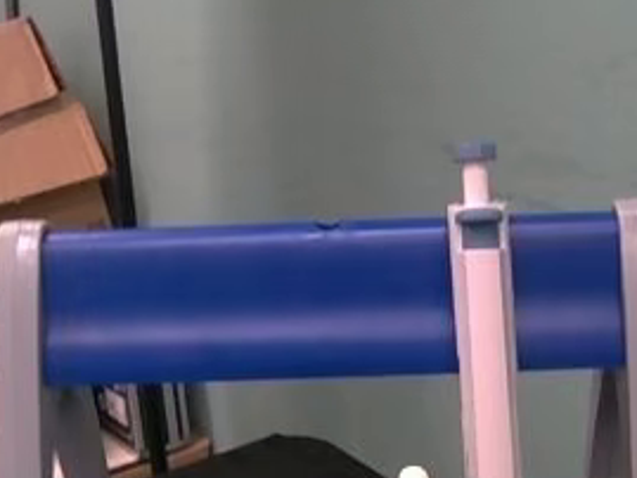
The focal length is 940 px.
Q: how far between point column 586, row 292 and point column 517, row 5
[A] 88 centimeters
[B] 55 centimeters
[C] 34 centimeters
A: B
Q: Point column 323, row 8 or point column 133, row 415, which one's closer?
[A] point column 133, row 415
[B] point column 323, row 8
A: B
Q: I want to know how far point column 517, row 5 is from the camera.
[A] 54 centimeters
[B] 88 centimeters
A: B
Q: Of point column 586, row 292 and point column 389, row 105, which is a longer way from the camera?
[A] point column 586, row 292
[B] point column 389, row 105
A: B
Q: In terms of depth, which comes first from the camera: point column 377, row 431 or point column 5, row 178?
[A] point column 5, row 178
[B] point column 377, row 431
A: B
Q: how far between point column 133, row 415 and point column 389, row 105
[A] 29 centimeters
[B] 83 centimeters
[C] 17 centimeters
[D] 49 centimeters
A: B
